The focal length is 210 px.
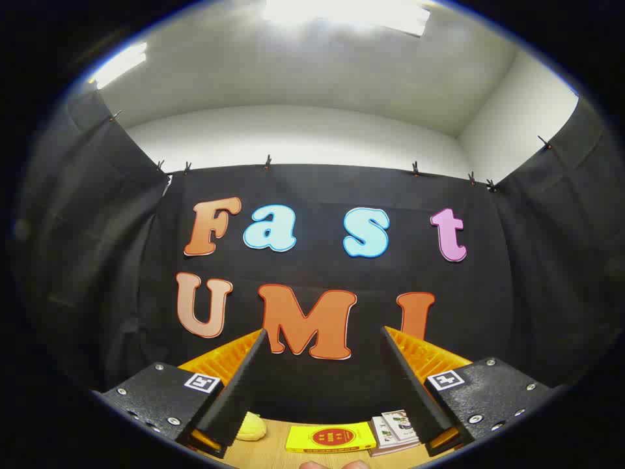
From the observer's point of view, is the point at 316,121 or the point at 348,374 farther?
the point at 316,121

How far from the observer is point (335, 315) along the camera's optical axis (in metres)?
0.708

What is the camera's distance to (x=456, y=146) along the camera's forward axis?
192.5cm

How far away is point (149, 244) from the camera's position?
0.897m

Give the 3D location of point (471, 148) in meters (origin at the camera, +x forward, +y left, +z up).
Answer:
(1.769, -1.816, 1.186)

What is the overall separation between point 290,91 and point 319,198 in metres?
1.787

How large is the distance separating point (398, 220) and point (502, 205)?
0.734 meters

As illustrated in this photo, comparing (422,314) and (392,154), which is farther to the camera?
(392,154)

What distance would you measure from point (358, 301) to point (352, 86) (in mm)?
2217

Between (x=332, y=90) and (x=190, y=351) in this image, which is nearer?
(x=190, y=351)

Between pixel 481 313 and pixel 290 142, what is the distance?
1.936 meters

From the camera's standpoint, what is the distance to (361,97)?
177.0cm

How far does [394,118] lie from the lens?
199.5 cm

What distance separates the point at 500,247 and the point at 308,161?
1.510m

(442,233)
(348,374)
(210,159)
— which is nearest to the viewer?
(348,374)

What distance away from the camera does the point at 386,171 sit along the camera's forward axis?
39.79 inches

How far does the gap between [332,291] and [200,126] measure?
2.328m

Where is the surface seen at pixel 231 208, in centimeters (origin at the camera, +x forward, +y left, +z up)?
(96.5, 38.8, 14.6)

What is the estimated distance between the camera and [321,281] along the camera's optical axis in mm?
772

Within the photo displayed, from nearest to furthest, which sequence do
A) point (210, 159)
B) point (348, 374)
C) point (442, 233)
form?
point (348, 374), point (442, 233), point (210, 159)

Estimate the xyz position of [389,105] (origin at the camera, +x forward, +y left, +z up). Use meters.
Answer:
(1.818, -0.808, 1.628)

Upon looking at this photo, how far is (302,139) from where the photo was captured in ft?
5.733

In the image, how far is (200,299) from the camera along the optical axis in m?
0.776
